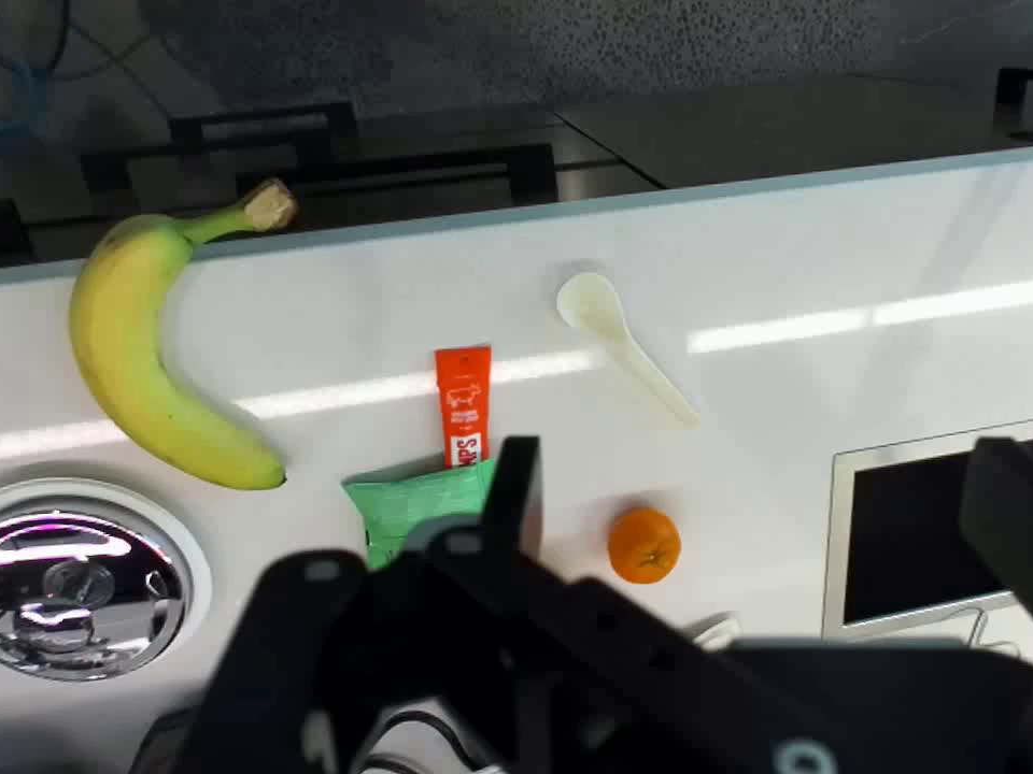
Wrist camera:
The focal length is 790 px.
Tell me how far into the scene the loose orange @ column 645, row 545 sits, measured from the camera. Round it.
Answer:
approx. 56 cm
How much is the width of the loose orange @ column 645, row 545? Round it.
Answer:
approx. 5 cm
